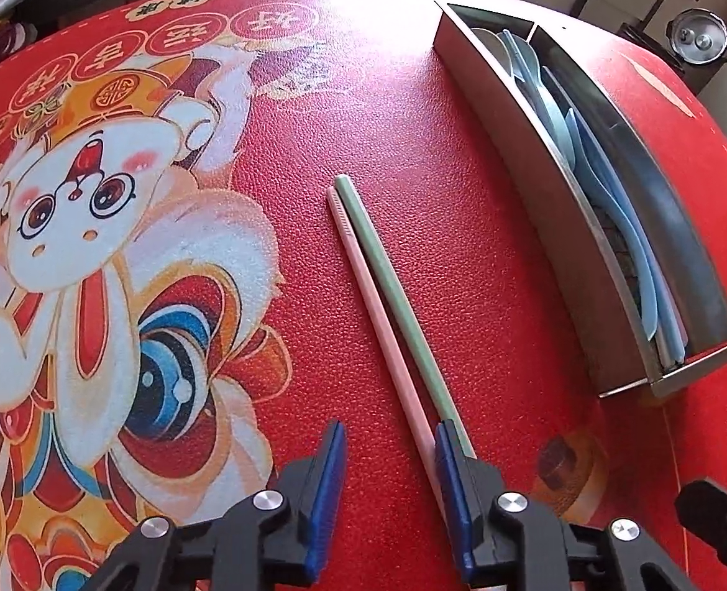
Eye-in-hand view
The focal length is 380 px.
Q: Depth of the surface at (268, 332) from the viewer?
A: Around 14.1 cm
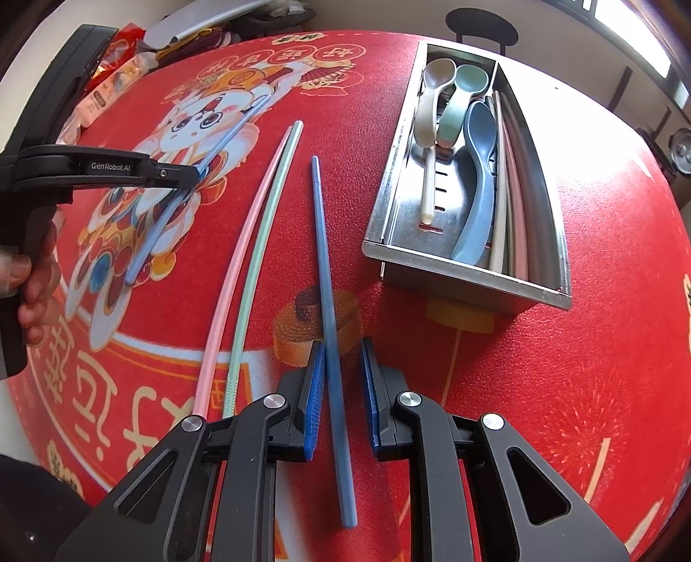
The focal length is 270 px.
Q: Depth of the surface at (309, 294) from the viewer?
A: Around 14.1 cm
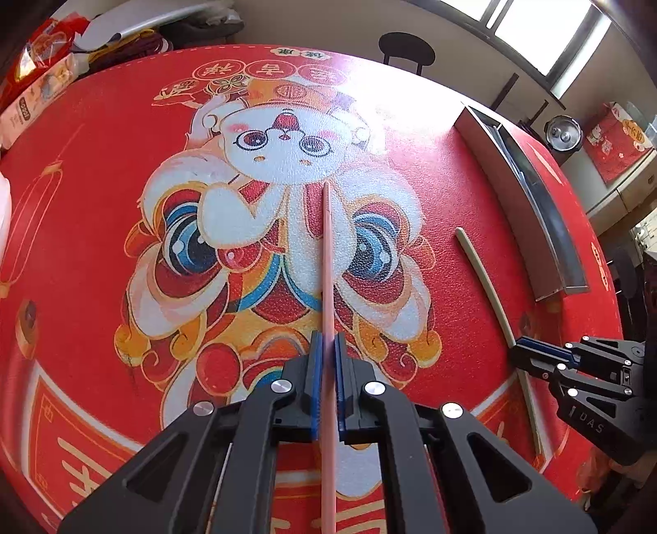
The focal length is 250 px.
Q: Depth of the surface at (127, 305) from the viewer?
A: Around 11.4 cm
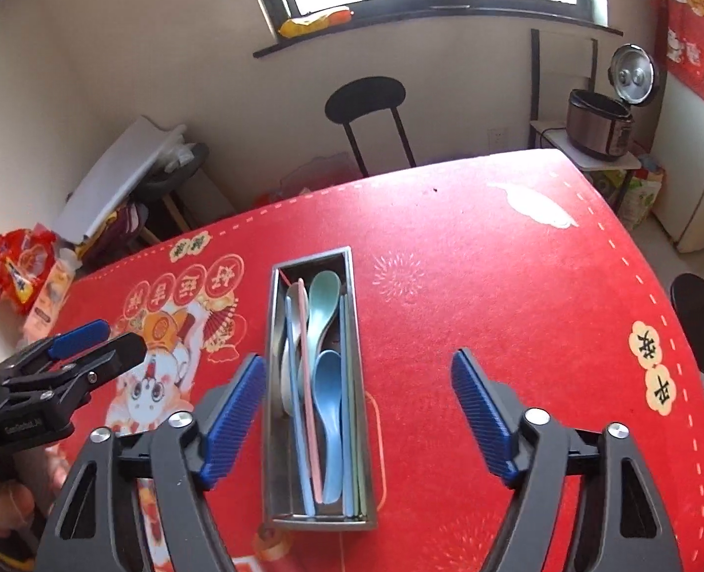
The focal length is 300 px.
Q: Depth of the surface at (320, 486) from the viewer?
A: Around 23.1 cm
